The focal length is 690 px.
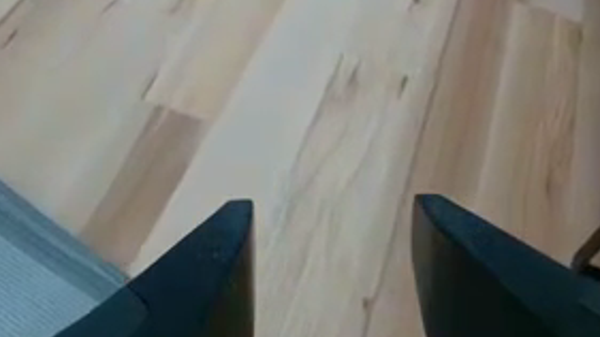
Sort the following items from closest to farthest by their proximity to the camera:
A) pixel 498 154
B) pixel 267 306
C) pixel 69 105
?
pixel 267 306, pixel 69 105, pixel 498 154

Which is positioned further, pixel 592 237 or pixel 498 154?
pixel 498 154

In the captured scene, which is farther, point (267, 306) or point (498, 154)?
point (498, 154)

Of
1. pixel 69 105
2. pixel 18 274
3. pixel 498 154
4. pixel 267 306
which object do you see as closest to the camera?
pixel 18 274

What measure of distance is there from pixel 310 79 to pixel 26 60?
0.488ft

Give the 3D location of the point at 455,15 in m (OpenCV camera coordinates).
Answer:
(0.095, -0.094, 0.423)

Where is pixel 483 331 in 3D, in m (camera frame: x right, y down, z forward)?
(0.021, 0.018, 0.081)

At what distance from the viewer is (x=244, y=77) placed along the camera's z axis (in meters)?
0.364

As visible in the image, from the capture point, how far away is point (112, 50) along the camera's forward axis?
0.361m

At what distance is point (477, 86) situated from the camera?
1.279 feet

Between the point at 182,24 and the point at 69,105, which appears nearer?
the point at 69,105

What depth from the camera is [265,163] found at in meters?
0.334

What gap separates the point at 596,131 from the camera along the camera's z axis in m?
0.384

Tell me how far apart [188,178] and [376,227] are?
3.53 inches

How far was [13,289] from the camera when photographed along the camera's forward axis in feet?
0.852

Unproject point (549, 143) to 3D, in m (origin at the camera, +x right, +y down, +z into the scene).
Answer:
(0.132, -0.014, 0.373)

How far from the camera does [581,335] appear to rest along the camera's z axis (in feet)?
0.214

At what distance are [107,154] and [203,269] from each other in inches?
10.07

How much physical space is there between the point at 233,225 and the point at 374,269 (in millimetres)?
223

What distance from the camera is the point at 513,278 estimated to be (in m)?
0.078

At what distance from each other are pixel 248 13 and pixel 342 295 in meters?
0.178

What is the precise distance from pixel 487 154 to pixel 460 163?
1.8 centimetres

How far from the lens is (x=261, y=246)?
1.011 feet
